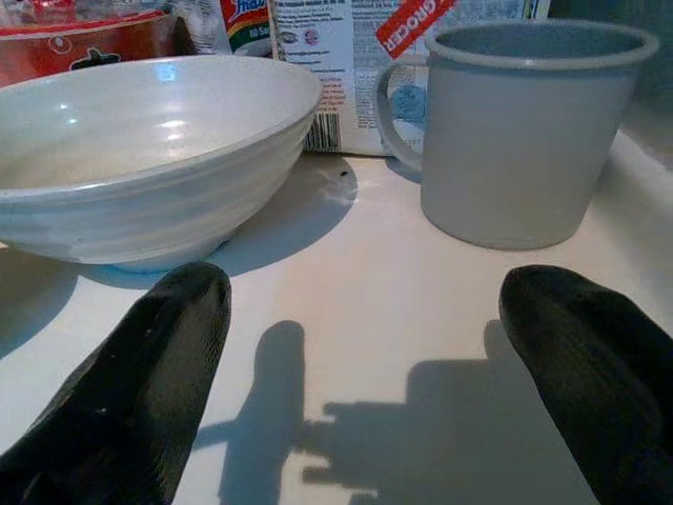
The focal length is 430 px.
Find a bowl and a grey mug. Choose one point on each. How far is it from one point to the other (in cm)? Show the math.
Bowl: pixel (146, 157), depth: about 24.2 cm
Grey mug: pixel (526, 126), depth: about 15.3 cm
Difference across the image: about 17.5 cm
Depth difference = 24.2 - 15.3 = 8.9 cm
Distance = sqrt(difference across the image^2 + depth difference^2) = sqrt(17.5^2 + 8.9^2) = 19.6 cm
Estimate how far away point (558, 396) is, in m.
0.081
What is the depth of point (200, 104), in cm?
24.3
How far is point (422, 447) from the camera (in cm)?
11.6
